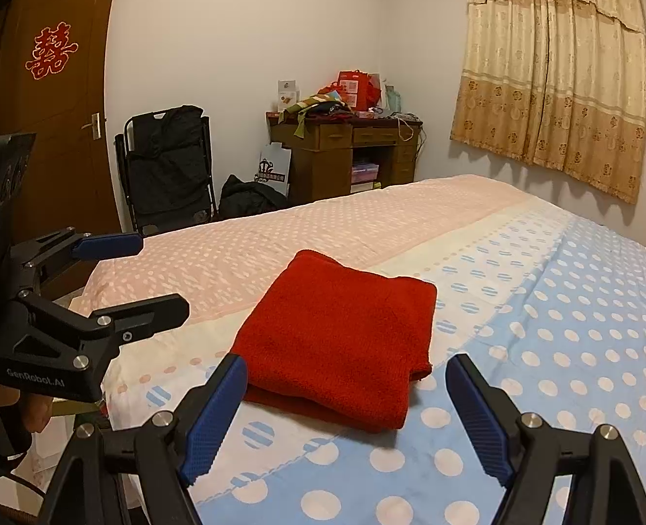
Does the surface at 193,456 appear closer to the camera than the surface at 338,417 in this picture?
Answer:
Yes
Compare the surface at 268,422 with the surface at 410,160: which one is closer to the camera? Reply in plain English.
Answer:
The surface at 268,422, I think.
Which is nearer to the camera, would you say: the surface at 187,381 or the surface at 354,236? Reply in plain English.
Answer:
The surface at 187,381 is closer to the camera.
